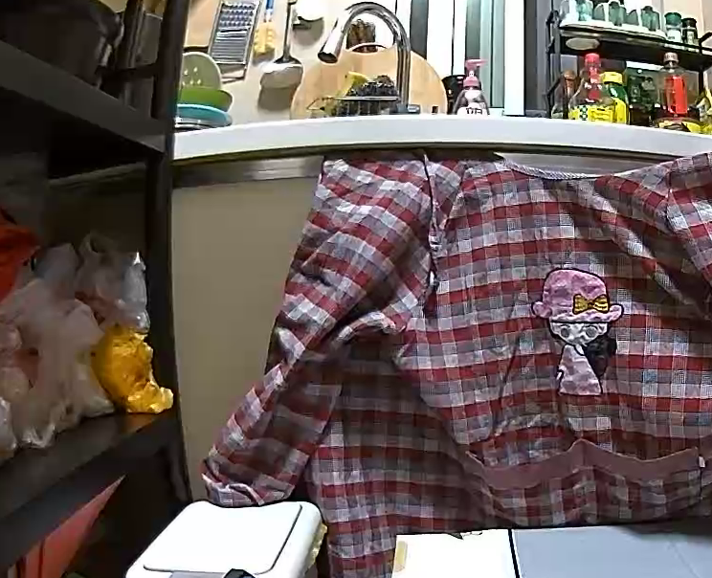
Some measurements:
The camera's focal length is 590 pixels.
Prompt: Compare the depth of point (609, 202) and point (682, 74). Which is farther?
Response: Point (682, 74).

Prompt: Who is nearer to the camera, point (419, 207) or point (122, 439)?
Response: Point (122, 439).

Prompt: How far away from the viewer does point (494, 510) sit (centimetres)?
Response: 70.1cm.

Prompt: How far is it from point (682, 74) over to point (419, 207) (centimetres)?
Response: 84.0cm.

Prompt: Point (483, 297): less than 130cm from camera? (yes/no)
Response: Yes.

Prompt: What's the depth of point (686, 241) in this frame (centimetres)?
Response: 54.8cm.

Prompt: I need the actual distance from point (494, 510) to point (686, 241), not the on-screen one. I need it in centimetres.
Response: 41.1cm.

